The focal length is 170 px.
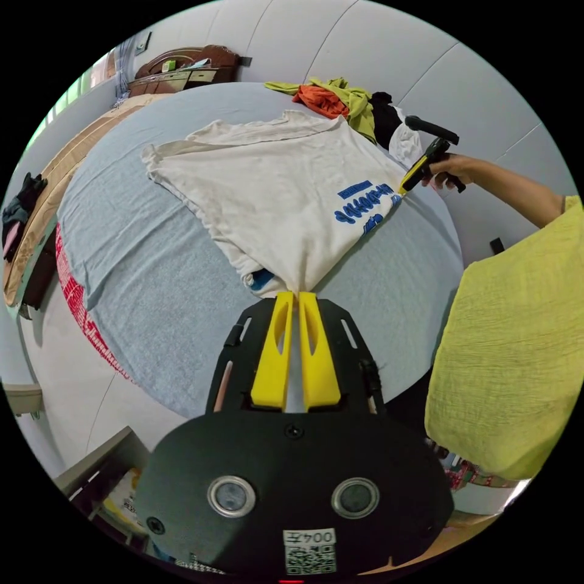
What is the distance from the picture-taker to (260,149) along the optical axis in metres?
0.239

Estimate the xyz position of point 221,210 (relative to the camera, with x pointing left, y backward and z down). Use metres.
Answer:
(0.091, -0.183, -0.107)

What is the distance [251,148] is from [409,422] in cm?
55.4

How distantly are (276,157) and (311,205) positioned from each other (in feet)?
0.415

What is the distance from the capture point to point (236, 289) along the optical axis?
18.3 cm

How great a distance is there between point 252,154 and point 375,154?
0.362 m

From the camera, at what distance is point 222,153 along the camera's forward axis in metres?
0.212

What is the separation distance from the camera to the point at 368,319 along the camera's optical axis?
0.229m

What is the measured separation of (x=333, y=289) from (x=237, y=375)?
7.02 inches

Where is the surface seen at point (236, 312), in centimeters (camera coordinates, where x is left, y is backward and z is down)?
(6.3, -17.6, 1.6)

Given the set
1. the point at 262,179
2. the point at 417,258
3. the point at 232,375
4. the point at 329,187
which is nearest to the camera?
the point at 232,375

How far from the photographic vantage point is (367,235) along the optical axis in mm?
283

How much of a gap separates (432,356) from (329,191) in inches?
14.22

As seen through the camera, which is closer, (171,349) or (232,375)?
(232,375)

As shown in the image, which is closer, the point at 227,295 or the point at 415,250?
the point at 227,295

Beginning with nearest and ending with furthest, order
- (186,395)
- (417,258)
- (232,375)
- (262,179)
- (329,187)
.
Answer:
(232,375) → (186,395) → (262,179) → (329,187) → (417,258)

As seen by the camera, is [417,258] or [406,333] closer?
[406,333]

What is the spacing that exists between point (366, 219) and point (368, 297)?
0.424ft

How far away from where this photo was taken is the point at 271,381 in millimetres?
67

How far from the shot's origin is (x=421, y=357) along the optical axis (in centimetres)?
24.6

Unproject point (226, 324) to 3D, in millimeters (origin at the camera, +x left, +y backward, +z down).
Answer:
(72, -169, 28)

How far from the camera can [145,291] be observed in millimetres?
147

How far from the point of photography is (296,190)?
233mm
